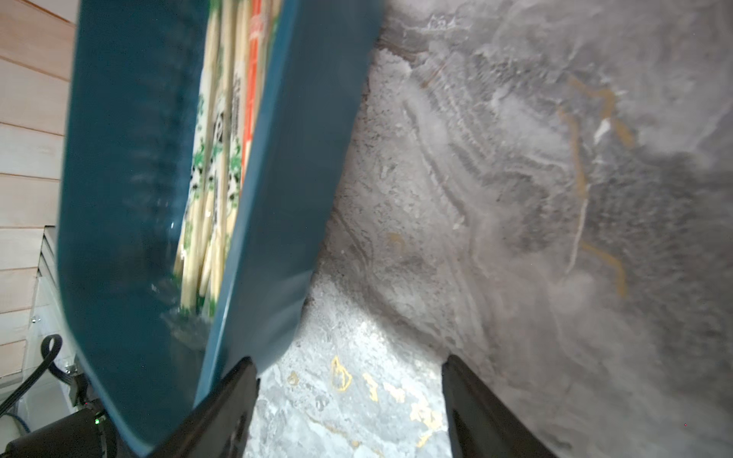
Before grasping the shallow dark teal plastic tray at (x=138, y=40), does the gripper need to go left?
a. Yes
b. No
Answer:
a
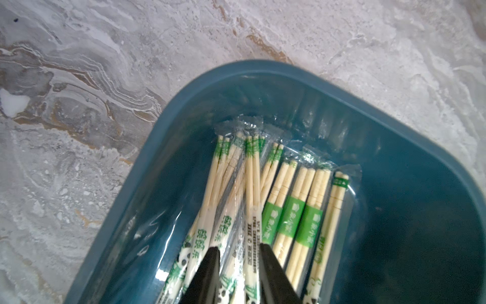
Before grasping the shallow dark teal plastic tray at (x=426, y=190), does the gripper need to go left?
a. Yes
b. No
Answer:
b
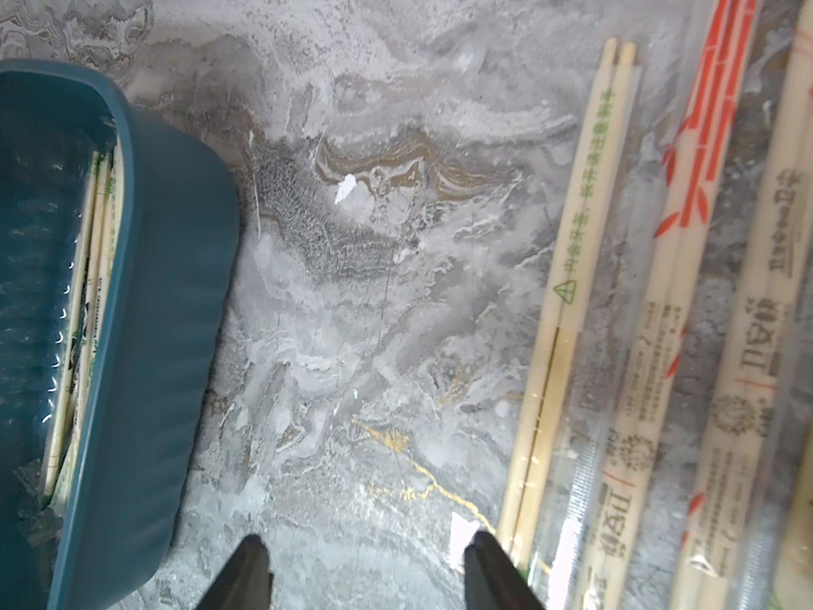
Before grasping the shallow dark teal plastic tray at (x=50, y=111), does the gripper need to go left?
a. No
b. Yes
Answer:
b
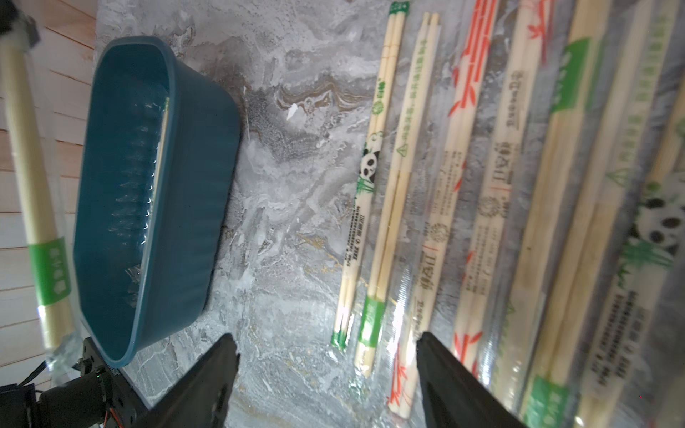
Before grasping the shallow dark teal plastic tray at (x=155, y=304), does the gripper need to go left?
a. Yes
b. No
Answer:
a
